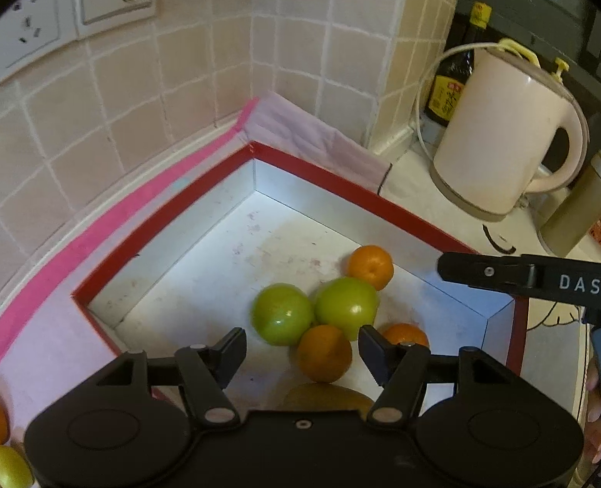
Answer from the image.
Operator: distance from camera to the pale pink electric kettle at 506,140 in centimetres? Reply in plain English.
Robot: 28.9 centimeters, roughly.
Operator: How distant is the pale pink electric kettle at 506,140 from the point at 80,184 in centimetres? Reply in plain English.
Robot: approx 50.8 centimeters
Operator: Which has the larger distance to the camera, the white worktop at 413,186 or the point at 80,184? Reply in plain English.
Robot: That's the white worktop at 413,186.
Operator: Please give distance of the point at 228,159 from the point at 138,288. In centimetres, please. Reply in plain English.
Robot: That's roughly 14.4 centimeters.
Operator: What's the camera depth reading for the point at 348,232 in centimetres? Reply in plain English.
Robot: I'd say 28.7 centimeters.
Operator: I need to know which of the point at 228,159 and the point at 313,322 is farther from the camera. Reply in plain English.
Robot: That would be the point at 228,159.
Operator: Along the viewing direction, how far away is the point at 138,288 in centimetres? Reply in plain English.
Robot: About 22.1 centimeters.
